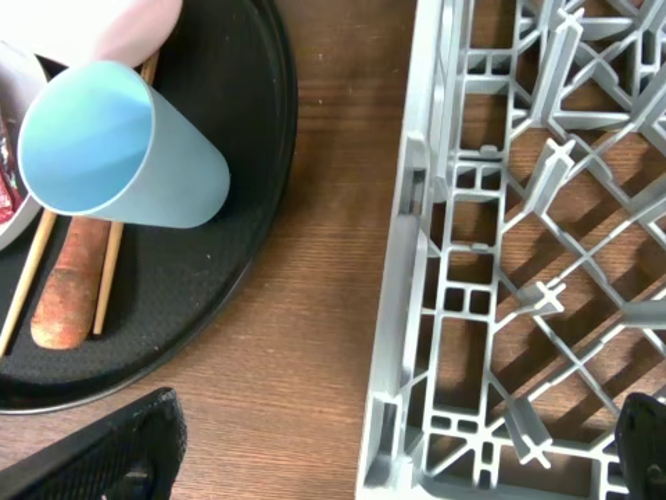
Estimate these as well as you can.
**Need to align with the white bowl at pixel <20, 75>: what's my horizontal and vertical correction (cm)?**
Left 27.3 cm, up 5.1 cm

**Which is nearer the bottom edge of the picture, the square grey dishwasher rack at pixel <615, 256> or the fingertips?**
The fingertips

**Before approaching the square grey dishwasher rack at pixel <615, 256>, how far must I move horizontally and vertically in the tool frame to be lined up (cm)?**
Right 12.0 cm, down 3.4 cm

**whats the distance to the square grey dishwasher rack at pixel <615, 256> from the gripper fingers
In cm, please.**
19.5 cm

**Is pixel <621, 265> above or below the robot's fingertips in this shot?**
Above

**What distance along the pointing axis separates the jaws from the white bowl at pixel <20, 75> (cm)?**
27.2 cm

